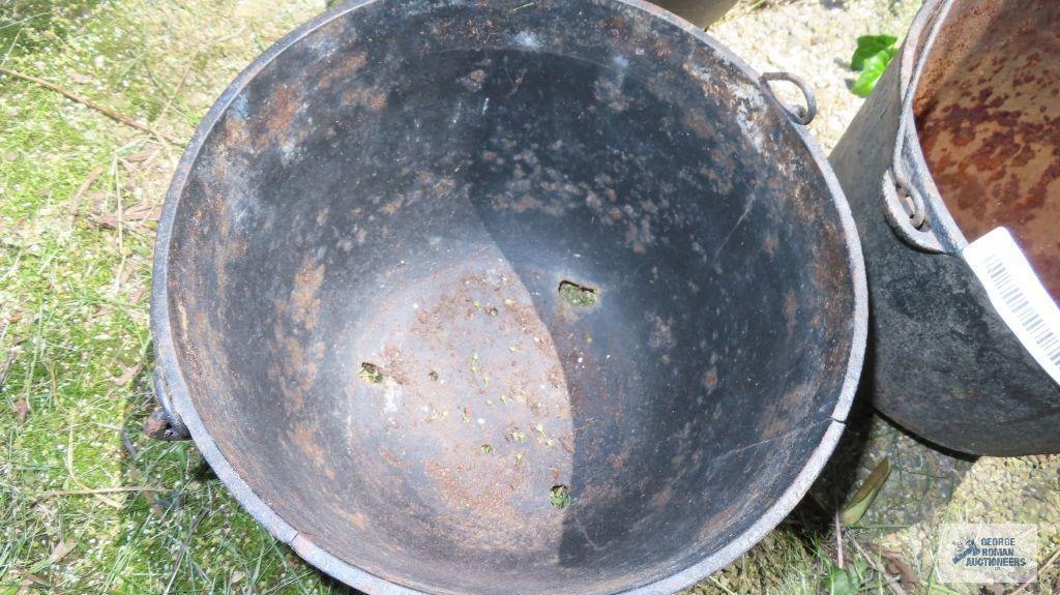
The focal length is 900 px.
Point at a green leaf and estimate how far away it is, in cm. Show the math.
Pixel: (867, 493)
Edge pixels: (846, 523), (889, 459)
Size in pixels = √((889 - 846)² + (523 - 459)²) = 77 px
Real size ≈ 6.6 cm
Depth = focal length × real size / size in pixels = 900 × 6.6 / 77 = 77.1 cm
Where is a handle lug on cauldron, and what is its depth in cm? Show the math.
Pixel: (165, 415)
Edge pixels: (155, 369), (170, 440)
Size in pixels = √((170 - 155)² + (440 - 369)²) = 73 px
Real size ≈ 4.4 cm
Depth = focal length × real size / size in pixels = 900 × 4.4 / 73 = 54.2 cm
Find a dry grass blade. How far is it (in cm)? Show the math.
Pixel: (95, 492)
Edge pixels: (37, 497), (166, 488)
Size in pixels = √((166 - 37)² + (497 - 488)²) = 129 px
Real size ≈ 10.4 cm
Depth = focal length × real size / size in pixels = 900 × 10.4 / 129 = 72.6 cm
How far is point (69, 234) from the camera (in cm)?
81.4
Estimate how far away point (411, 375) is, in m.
0.765
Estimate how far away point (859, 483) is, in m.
0.784
